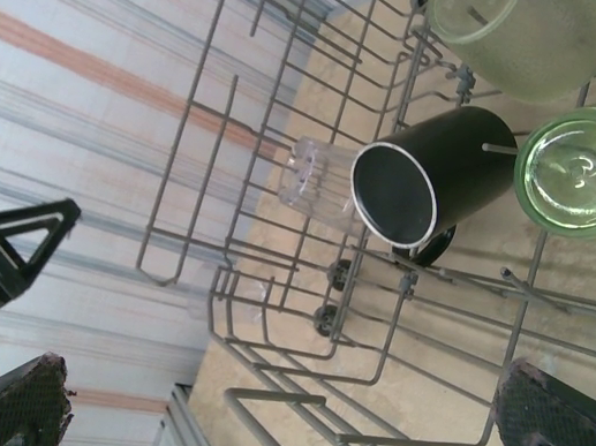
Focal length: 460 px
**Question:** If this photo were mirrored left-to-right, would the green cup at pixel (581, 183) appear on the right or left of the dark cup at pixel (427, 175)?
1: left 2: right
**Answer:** 1: left

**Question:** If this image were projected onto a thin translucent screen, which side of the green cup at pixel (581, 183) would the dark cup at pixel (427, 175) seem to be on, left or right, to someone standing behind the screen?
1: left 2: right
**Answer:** 2: right

